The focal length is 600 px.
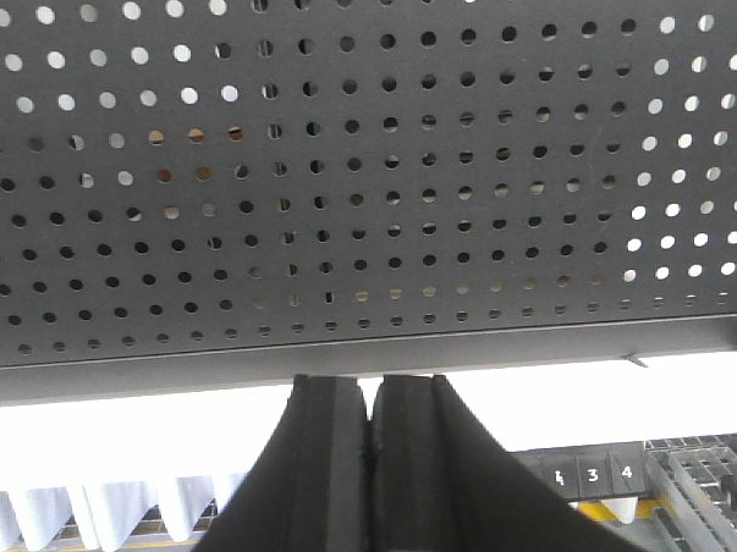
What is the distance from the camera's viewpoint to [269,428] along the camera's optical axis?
0.29 metres

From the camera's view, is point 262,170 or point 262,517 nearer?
point 262,517

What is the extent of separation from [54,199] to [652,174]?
25.5 centimetres

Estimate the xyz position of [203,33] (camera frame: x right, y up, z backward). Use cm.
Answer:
(-6.2, 9.2, -22.9)

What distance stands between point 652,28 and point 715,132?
5.5 cm

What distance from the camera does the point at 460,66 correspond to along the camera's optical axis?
9.43 inches

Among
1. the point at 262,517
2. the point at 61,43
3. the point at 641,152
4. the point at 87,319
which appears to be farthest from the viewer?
the point at 87,319

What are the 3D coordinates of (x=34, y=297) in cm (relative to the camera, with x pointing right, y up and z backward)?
(-15.0, -1.0, -27.6)

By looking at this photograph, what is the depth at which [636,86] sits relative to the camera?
0.25m

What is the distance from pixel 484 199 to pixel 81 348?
20.0 cm

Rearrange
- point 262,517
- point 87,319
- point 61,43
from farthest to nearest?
1. point 87,319
2. point 61,43
3. point 262,517

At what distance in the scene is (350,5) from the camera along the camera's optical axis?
0.23m

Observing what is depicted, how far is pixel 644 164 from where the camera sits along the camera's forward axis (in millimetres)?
262

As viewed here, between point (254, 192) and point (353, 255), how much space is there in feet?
0.17

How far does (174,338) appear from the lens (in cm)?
29.0

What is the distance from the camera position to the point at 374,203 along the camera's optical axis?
26.3 centimetres

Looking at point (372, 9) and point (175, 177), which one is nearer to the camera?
point (372, 9)

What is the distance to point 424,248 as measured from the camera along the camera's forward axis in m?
0.28

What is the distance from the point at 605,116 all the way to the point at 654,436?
15.2 centimetres

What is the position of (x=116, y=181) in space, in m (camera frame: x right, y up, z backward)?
(-0.104, 0.039, -0.253)

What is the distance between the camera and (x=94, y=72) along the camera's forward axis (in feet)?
0.76

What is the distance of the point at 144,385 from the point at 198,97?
0.15 metres

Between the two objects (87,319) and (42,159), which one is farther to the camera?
(87,319)
